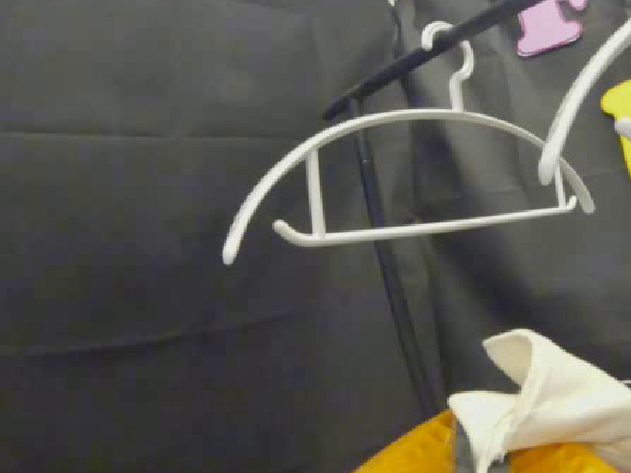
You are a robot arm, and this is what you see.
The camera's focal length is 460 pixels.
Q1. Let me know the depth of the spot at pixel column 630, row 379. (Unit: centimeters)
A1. 65.1 cm

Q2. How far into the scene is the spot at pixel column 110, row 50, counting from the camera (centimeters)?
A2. 81.1 cm

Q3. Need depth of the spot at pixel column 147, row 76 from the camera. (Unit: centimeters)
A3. 84.9 cm

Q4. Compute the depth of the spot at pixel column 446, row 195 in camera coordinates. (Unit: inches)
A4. 39.5 in

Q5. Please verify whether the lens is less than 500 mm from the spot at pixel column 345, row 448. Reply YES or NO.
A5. NO

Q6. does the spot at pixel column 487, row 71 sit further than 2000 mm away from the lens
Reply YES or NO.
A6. NO

